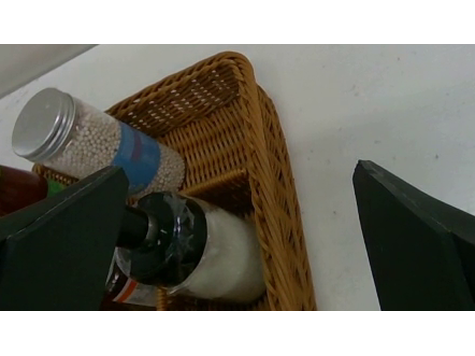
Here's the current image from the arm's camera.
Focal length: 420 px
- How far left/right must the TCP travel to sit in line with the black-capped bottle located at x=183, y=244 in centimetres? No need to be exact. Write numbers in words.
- four centimetres left
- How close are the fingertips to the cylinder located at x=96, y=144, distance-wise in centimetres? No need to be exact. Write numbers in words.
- twenty-two centimetres
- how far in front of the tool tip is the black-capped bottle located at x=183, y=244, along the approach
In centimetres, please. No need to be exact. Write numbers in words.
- two centimetres
